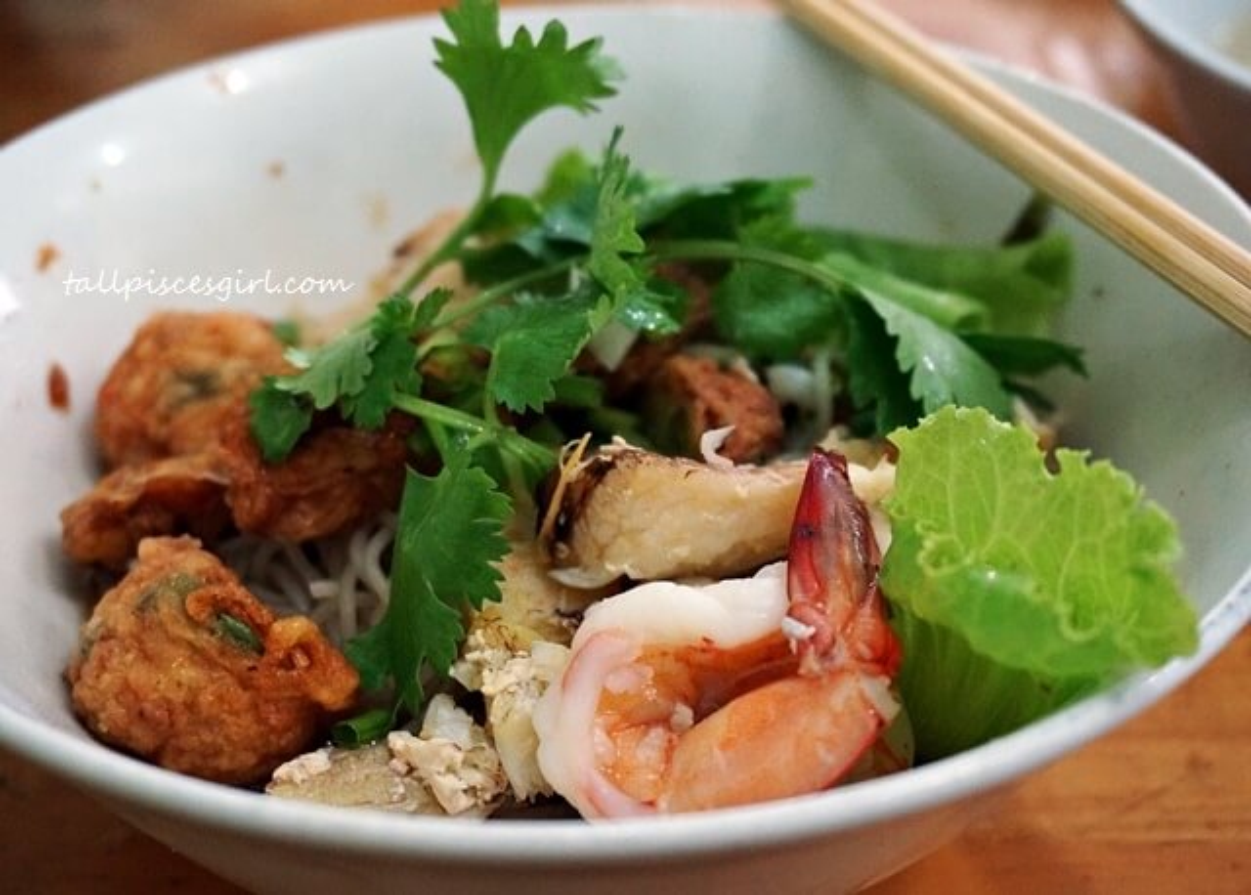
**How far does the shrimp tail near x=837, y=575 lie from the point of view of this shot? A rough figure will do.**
Approximately 29 cm

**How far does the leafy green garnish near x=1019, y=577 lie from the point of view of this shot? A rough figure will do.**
Approximately 27 cm

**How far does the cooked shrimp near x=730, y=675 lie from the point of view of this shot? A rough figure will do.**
Approximately 29 cm

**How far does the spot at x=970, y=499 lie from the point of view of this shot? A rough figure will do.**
Approximately 29 cm

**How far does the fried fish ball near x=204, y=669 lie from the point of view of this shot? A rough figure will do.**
Approximately 31 cm

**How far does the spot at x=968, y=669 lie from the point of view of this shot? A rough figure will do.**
Approximately 29 cm

